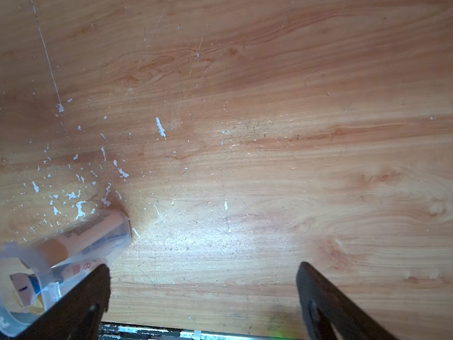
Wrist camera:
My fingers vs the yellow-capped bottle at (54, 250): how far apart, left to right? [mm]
153mm to the left
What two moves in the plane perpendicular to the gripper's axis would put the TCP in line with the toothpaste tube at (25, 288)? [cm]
15.7cm to the left, then 7.7cm down
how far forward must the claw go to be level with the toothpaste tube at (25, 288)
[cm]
4.1cm
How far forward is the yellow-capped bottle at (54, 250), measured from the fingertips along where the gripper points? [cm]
7.4cm
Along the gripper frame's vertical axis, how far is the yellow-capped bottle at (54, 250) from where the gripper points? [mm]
72mm down
